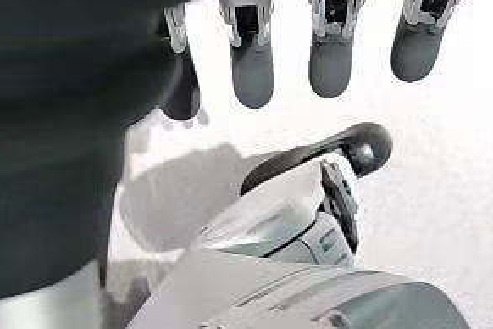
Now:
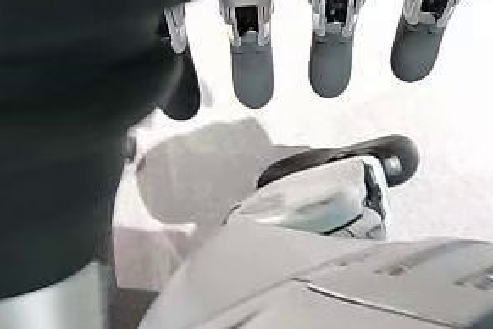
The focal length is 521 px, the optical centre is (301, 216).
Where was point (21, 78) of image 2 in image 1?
on the gripper
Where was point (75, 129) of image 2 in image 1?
on the gripper
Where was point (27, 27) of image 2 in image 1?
on the gripper
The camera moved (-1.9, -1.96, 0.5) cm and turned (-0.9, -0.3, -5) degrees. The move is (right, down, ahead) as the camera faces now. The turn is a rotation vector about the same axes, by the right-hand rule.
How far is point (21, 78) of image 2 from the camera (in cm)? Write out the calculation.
Same point in image 1: it moves with the camera, so can't triangulate
Depth by eye ~ 4.9 cm
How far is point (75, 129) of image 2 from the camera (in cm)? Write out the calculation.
Same point in image 1: it moves with the camera, so can't triangulate
Depth by eye ~ 5.3 cm
